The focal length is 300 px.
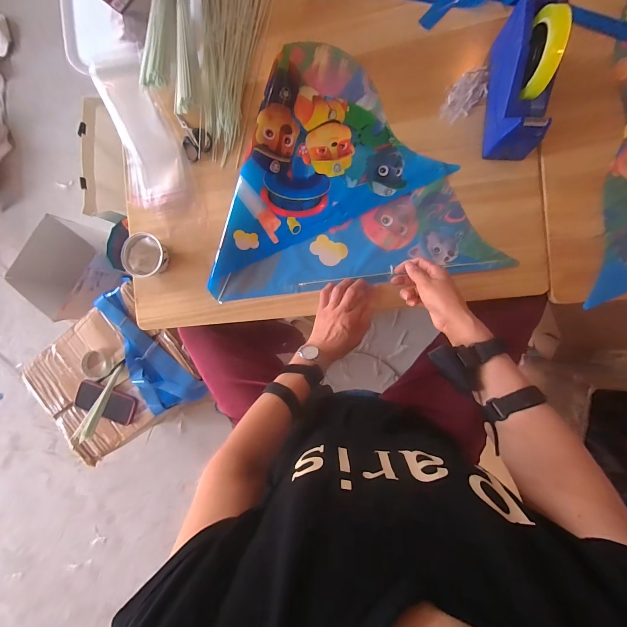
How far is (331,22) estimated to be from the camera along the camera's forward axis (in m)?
0.588

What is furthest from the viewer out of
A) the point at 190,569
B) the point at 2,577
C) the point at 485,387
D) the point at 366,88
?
the point at 2,577

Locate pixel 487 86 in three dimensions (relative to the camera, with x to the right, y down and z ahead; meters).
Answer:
(0.314, -0.409, 0.547)

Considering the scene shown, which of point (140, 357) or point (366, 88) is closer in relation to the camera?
point (366, 88)

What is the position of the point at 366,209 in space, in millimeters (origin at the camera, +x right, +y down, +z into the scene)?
(100, -194, 571)

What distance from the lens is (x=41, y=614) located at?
1.350 meters

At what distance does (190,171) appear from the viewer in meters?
0.610

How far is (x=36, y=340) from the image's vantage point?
4.310 feet

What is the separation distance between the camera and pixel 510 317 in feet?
1.894

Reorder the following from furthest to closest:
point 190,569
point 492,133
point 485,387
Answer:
1. point 492,133
2. point 485,387
3. point 190,569

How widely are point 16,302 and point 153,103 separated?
3.938 ft

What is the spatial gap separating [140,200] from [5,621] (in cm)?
199.3

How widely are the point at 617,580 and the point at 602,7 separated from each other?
2.819 feet

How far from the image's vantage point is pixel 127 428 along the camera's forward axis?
0.871 metres

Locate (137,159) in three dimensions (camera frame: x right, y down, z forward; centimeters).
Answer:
(-35.1, -30.8, 61.6)

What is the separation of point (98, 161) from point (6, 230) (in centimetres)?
67.6

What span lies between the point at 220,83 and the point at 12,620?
2260 mm

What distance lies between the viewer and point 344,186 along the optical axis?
1.895 feet

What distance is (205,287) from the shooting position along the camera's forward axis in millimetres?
601

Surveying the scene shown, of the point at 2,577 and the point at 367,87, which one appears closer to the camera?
the point at 367,87

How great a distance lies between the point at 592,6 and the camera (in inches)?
21.38

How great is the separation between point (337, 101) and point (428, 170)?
21.9 centimetres
